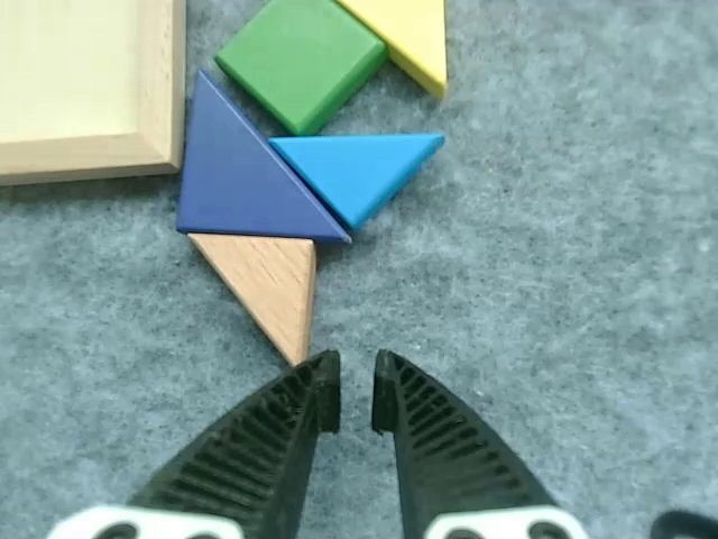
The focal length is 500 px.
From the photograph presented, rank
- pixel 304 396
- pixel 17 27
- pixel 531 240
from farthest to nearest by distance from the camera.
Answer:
pixel 17 27 > pixel 531 240 > pixel 304 396

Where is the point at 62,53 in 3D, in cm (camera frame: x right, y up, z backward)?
(-9.3, 6.5, -15.2)

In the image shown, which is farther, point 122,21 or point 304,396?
point 122,21

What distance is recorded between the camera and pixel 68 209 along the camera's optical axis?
0.485 feet

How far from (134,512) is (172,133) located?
0.100 metres

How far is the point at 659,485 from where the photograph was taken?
0.126m

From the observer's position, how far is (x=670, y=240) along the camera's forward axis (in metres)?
0.130

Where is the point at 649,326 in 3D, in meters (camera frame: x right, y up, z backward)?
(0.070, -0.014, -0.129)

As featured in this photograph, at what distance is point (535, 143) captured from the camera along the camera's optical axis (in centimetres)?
13.7

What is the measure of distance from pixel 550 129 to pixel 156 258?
11.4cm

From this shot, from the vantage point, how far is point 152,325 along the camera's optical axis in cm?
13.9

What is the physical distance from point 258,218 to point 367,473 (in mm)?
72

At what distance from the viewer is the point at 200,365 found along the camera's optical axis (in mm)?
137

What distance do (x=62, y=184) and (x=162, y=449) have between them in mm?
82

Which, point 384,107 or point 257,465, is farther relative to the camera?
point 384,107

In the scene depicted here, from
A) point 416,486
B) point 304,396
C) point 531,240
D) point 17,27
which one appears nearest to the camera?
point 416,486

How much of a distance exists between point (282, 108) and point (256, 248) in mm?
39

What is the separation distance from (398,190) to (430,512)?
8.4 centimetres

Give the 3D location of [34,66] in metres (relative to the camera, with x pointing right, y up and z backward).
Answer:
(-0.102, 0.061, -0.152)

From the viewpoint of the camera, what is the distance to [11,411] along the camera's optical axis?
138 mm

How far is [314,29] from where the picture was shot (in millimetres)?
140

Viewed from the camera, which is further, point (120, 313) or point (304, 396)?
point (120, 313)

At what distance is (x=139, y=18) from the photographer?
147mm
